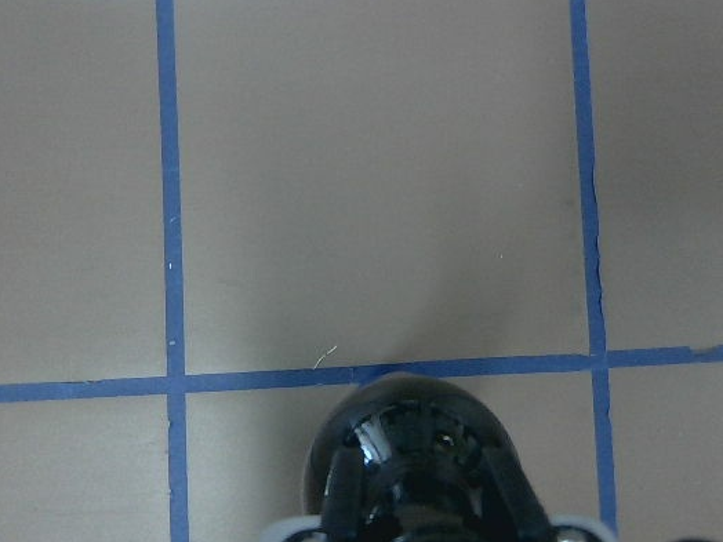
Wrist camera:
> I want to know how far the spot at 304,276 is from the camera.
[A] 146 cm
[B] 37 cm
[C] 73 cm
B
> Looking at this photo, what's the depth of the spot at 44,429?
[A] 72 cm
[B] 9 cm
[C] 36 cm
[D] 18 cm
C
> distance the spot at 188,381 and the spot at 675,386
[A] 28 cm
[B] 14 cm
A
